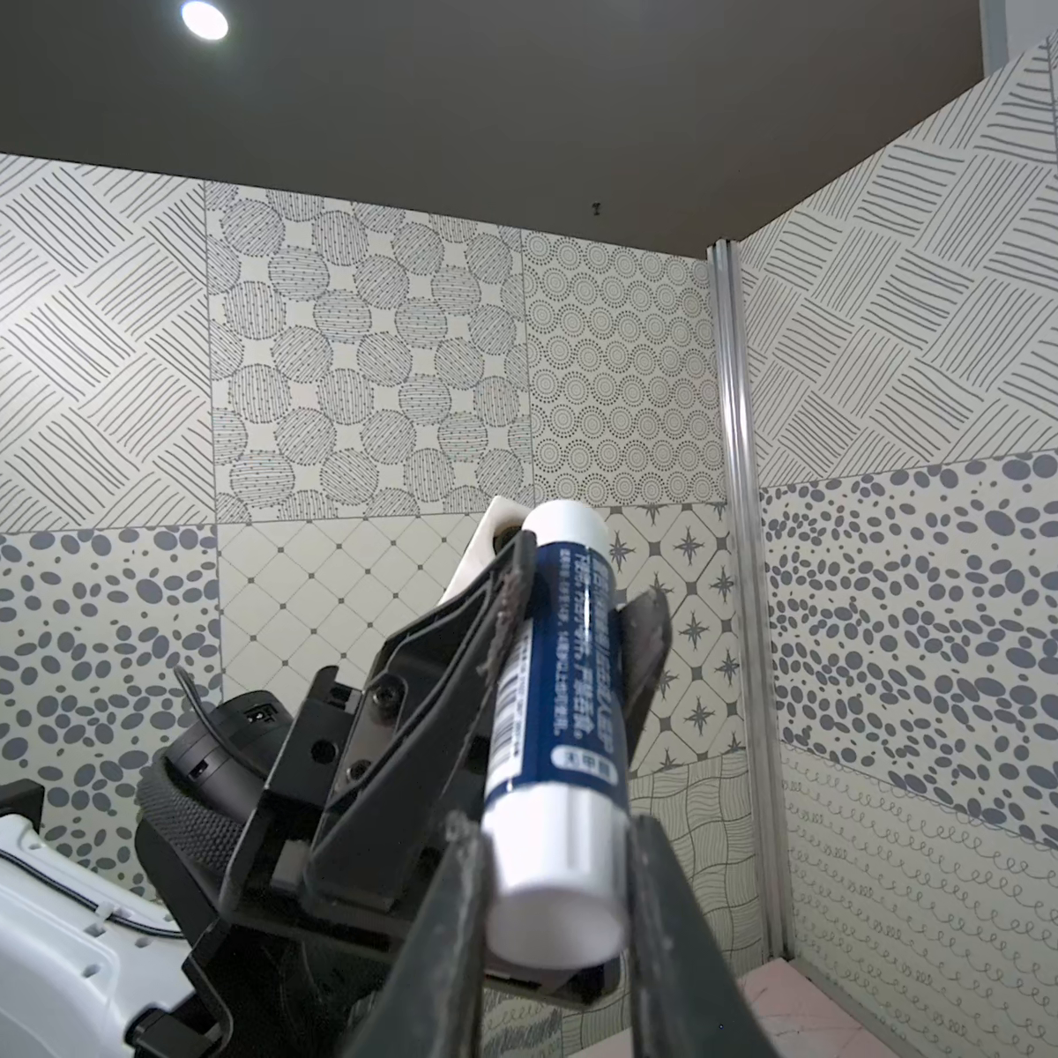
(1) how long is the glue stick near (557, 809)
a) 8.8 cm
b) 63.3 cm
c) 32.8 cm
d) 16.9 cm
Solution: a
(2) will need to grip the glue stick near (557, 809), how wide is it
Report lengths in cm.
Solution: 2.2 cm.
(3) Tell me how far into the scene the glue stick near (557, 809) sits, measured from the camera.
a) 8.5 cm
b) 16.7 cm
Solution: a
